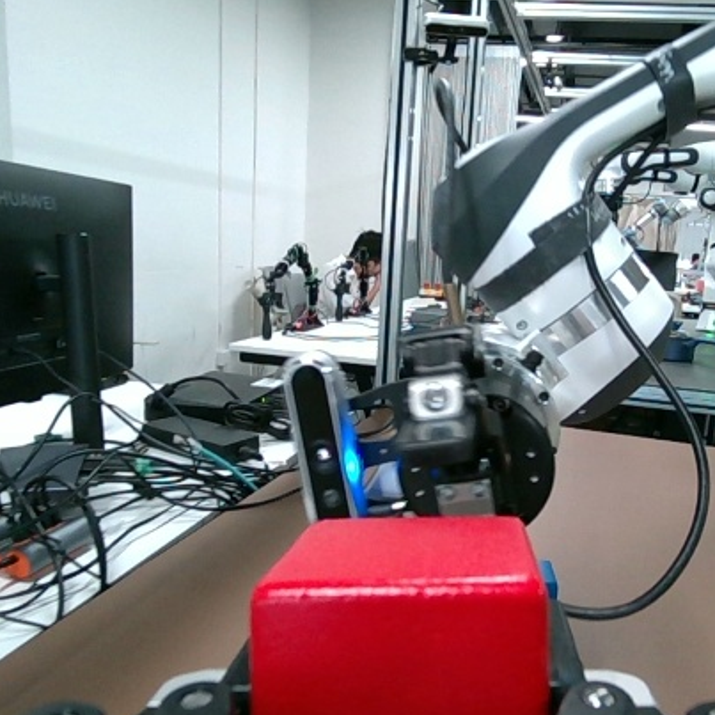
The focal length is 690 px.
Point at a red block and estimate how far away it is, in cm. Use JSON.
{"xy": [400, 630], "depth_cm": 11.0}
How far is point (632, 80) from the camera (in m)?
0.45
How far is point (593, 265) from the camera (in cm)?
42.5
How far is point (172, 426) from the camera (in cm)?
110.9
